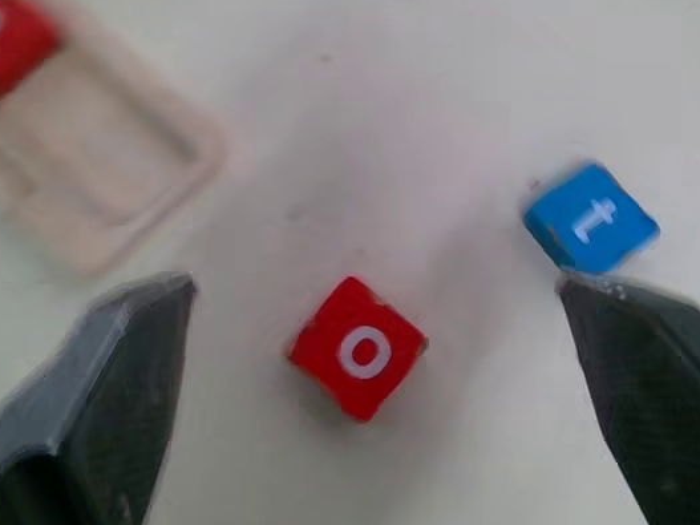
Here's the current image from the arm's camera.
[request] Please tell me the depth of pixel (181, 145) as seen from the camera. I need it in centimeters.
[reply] About 15.6 cm.
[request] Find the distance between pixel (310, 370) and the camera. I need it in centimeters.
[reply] About 13.8 cm.
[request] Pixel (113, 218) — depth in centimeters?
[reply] About 14.9 cm.
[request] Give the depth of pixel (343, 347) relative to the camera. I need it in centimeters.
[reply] About 14.0 cm.
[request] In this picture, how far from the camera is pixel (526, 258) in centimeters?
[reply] About 15.7 cm.
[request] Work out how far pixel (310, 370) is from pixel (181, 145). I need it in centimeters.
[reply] About 7.8 cm.
